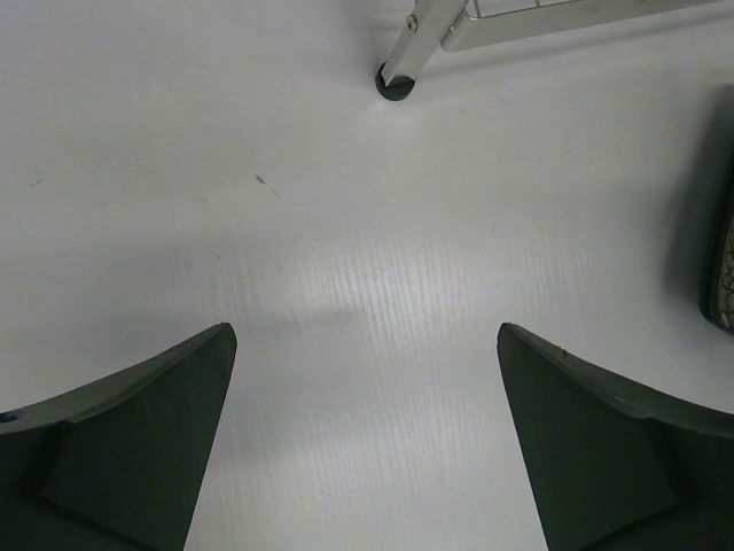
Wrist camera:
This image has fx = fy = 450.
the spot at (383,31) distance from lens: 27.5 cm.
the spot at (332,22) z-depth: 26.8 cm.
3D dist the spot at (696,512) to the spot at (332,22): 28.8 cm.
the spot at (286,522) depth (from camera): 25.7 cm.
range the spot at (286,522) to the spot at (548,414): 20.4 cm.
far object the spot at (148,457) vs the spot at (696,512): The spot at (148,457).
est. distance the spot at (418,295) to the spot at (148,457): 20.2 cm.
